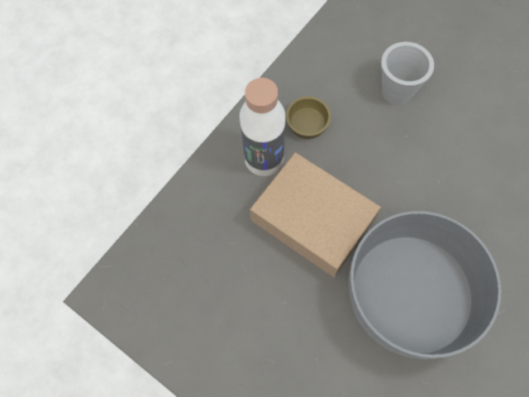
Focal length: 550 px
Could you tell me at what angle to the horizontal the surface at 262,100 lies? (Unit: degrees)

0

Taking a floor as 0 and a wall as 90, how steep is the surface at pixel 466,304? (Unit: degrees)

2

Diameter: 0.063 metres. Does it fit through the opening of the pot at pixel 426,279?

yes

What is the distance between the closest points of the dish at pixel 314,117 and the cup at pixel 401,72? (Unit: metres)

0.067

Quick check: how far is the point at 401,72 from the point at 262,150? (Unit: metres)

0.207

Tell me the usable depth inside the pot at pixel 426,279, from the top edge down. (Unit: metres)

0.054

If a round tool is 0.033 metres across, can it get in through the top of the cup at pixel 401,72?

yes

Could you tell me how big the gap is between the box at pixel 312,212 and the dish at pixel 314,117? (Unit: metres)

0.032

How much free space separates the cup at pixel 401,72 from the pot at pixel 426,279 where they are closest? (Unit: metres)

0.144

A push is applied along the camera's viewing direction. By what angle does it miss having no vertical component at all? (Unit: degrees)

68

